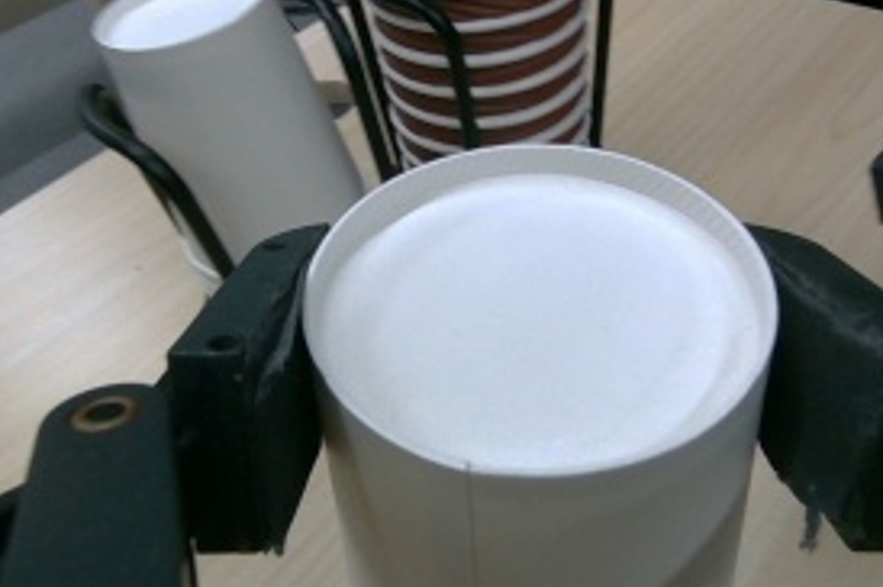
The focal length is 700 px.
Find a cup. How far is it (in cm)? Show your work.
Pixel: (539, 320)
Opposite edges: (320, 377), (765, 377)
Size in pixels = 765 - 320 = 445 px
True size ≈ 4.8 cm
Depth = focal length × true size / size in pixels = 700 × 4.8 / 445 = 7.6 cm
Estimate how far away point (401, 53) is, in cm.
26.2
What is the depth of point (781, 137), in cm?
34.9
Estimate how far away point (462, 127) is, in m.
0.26
